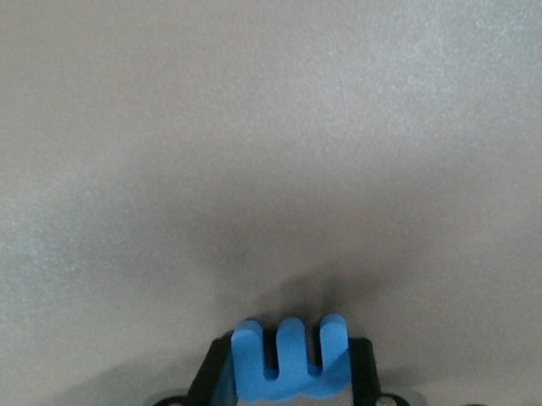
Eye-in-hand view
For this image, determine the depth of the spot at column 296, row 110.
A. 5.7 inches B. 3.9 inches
A
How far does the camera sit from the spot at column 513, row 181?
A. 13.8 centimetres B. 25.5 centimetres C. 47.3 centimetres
A
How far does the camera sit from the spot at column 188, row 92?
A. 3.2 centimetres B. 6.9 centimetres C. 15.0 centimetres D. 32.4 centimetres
C
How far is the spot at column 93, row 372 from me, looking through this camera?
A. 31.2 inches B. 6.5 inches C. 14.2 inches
B
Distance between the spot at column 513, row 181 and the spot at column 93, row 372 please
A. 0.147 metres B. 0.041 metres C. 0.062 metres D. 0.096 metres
A
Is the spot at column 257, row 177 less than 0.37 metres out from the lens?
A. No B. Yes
B
